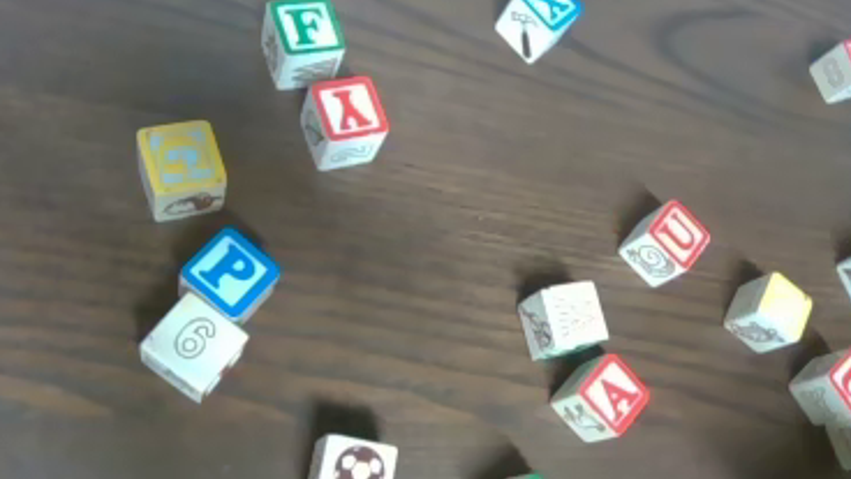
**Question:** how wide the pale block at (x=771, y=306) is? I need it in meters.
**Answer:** ~0.041 metres

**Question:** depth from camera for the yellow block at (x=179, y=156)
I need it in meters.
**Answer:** ~0.311 metres

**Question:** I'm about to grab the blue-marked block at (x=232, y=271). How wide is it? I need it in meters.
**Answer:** ~0.031 metres

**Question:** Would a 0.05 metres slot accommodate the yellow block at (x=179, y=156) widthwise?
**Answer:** yes

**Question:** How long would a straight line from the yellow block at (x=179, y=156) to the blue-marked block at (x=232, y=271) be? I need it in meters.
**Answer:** ~0.054 metres

